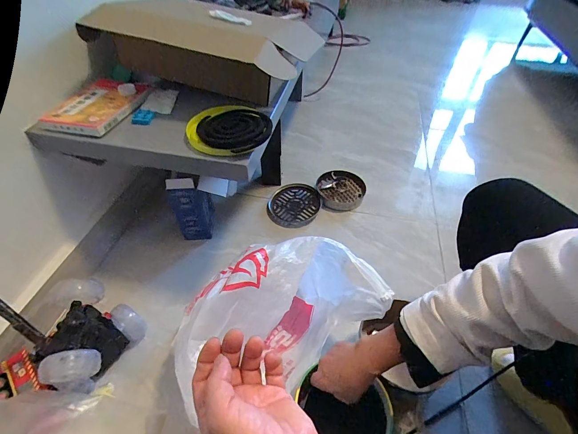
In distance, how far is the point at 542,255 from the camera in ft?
0.883

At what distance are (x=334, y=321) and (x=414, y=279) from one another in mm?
269

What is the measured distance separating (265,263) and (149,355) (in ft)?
1.039

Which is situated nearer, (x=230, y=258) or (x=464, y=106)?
(x=230, y=258)

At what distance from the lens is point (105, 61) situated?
0.611 metres

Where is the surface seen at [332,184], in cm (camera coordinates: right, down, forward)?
(12.4, -9.2, 85.9)

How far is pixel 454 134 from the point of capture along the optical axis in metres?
2.459

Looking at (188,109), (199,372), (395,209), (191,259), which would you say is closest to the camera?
(199,372)

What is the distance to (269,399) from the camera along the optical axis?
253 millimetres

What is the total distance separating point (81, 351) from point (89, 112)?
39.4 cm

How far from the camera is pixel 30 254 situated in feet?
1.969

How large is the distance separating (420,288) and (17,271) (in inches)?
32.48

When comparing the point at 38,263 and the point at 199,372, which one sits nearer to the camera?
the point at 199,372

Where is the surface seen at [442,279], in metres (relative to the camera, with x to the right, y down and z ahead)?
(0.347, 0.140, 0.684)

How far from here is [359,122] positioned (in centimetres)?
119.0

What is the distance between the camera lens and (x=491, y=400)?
512mm

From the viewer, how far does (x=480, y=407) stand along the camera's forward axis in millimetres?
511

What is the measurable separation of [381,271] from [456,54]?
1.898m

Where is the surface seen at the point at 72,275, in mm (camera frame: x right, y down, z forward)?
(-469, 126, 655)

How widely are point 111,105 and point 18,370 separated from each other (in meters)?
0.483

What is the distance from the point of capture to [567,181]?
1.228m

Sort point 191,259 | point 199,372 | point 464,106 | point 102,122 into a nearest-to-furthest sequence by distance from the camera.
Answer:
point 199,372 < point 102,122 < point 191,259 < point 464,106

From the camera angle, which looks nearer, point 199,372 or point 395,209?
point 199,372
